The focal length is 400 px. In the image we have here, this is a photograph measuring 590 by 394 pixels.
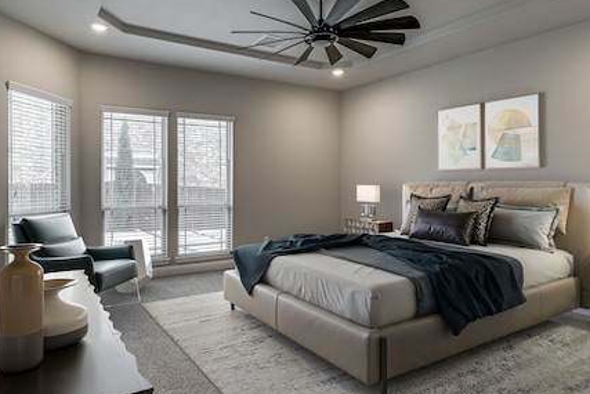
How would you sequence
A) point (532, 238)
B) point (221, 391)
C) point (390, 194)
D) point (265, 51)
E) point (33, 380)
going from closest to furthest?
point (33, 380), point (221, 391), point (532, 238), point (265, 51), point (390, 194)

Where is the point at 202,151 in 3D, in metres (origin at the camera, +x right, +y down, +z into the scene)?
(-1.37, -0.67, 5.62)

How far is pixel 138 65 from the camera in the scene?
5.02 m

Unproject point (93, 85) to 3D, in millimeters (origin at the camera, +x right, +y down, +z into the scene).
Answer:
(-2554, -1416, 4666)

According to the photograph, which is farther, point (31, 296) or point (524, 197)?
point (524, 197)

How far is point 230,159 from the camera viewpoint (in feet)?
19.3

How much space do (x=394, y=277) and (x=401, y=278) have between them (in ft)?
0.17

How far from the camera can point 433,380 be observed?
2.82 meters

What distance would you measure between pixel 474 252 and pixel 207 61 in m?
3.84

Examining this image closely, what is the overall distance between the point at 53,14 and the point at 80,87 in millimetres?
1238

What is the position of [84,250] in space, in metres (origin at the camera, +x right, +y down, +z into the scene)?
(-2.13, 0.54, 3.81)

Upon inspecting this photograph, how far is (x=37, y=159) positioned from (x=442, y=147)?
492 centimetres

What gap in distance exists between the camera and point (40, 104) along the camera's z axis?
398 centimetres

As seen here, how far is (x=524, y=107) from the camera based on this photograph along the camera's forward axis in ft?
15.3

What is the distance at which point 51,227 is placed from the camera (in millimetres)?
3648

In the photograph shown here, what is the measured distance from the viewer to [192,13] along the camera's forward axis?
385cm

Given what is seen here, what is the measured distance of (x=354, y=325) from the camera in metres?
2.66

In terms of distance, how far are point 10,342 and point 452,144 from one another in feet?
17.1

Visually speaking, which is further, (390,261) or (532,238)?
(532,238)

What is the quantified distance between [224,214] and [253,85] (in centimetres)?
206

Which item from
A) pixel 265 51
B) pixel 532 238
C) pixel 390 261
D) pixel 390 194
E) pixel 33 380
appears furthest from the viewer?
pixel 390 194

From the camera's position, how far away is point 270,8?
3.87 m
